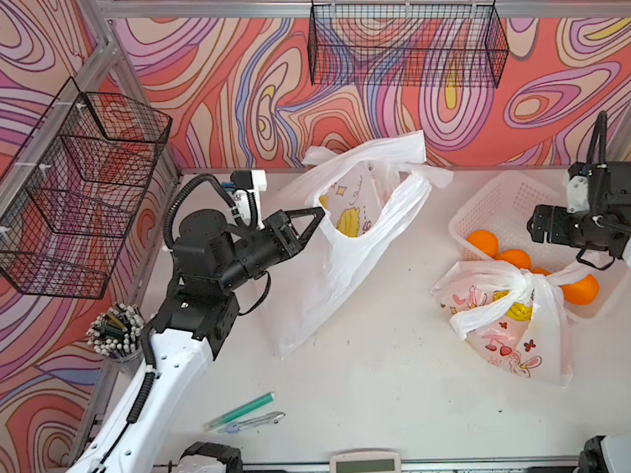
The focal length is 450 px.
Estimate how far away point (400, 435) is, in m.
0.817
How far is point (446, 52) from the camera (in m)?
1.025
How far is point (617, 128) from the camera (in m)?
1.168
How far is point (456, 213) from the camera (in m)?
1.001
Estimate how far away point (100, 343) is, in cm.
72.9
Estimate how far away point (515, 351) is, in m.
0.826
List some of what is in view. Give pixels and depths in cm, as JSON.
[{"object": "green pen", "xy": [211, 423], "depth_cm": 81.2}, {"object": "cup of pens", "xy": [111, 328], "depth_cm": 77.1}]
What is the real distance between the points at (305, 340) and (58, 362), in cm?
43.7
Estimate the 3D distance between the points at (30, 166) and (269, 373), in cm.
51.4
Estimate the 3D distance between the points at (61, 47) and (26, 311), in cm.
46.9
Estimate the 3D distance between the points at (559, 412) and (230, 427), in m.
0.598
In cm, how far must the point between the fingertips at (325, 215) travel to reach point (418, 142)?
20.1
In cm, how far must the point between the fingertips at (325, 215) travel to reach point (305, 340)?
25.9
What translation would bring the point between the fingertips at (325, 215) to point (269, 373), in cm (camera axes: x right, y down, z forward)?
-11.1, 28.5, 10.7
